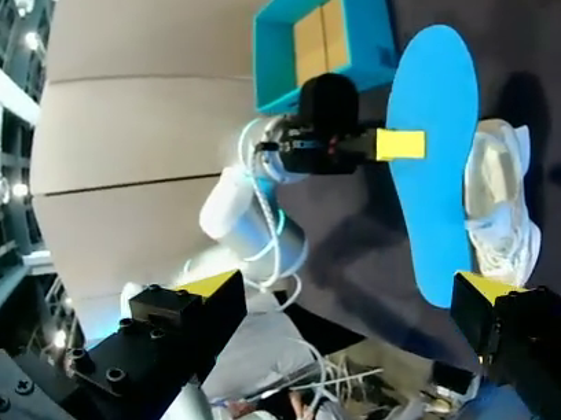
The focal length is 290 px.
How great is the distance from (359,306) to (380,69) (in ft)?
1.956

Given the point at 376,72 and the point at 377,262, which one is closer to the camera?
the point at 376,72

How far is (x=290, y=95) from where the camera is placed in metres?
0.599

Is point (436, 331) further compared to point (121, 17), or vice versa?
point (121, 17)

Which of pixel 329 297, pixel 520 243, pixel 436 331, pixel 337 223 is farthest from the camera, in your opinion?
pixel 329 297

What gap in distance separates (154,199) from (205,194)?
313mm

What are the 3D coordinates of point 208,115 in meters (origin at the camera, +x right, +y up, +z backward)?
(-0.480, 0.575, -1.745)

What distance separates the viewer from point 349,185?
0.687m

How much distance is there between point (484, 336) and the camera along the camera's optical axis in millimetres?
70

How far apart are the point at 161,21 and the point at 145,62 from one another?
28.3 centimetres

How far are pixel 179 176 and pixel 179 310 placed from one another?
1.609 meters

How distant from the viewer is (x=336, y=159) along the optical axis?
0.913 feet

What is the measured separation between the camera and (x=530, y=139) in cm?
30.8

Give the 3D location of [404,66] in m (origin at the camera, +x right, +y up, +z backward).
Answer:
(0.108, 0.129, -0.220)

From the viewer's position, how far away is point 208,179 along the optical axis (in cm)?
166.5

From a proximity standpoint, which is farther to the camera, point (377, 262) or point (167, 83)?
point (167, 83)

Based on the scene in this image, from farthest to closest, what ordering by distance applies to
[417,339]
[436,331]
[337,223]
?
[337,223]
[417,339]
[436,331]

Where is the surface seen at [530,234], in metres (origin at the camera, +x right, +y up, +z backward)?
(0.365, -0.052, -0.315)

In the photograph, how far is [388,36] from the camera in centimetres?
47.5

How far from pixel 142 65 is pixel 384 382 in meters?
2.773

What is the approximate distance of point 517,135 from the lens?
0.306 metres

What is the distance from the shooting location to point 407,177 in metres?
0.230

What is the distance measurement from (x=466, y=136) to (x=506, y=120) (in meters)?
0.278
